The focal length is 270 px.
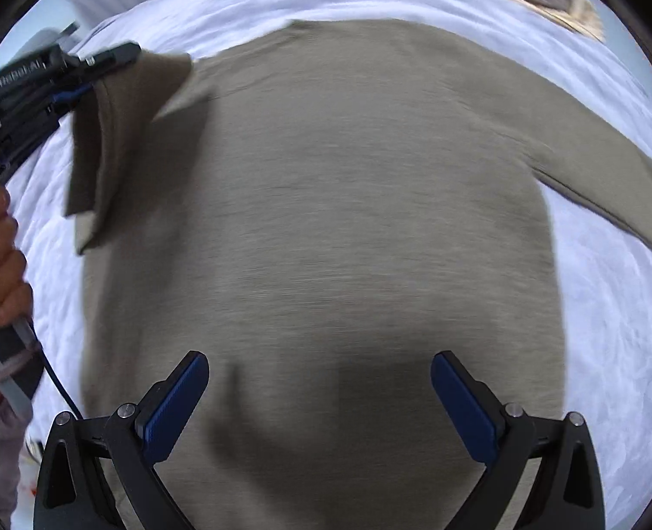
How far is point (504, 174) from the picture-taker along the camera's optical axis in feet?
0.417

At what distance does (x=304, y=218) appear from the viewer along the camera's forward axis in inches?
5.48

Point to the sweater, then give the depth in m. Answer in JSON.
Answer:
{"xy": [347, 200], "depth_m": 0.138}

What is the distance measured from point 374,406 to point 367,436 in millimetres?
16

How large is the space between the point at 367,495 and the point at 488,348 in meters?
0.096

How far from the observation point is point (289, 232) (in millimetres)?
138

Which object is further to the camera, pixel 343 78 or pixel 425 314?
pixel 343 78

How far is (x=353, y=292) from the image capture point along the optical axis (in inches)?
4.91

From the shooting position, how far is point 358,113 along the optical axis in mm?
154

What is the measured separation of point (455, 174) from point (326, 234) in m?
0.082

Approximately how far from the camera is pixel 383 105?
0.152 metres

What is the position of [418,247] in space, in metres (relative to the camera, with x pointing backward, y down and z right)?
(-0.126, -0.009, 0.046)

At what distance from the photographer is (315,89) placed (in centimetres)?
16.4

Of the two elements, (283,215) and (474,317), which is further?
(283,215)

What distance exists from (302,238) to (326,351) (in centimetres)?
5.8

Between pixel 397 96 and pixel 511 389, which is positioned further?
pixel 397 96

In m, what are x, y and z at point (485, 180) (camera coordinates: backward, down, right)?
(-0.128, -0.050, 0.093)

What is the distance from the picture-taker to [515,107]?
5.37 inches
